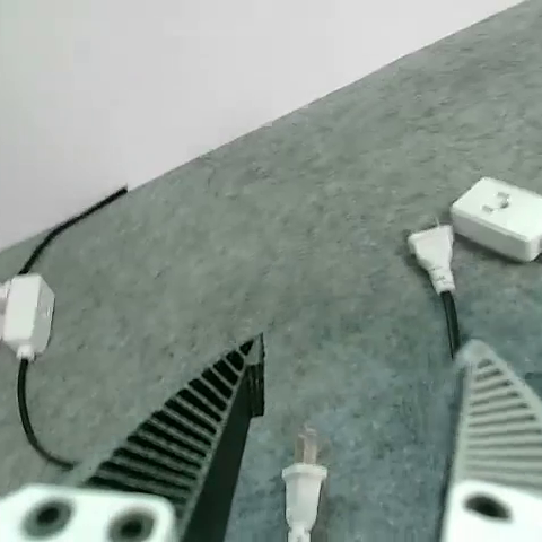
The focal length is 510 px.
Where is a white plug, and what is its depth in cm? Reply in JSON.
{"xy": [31, 298], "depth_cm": 34.1}
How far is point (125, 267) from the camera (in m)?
0.372
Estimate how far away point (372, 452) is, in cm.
22.6
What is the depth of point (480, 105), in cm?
34.9
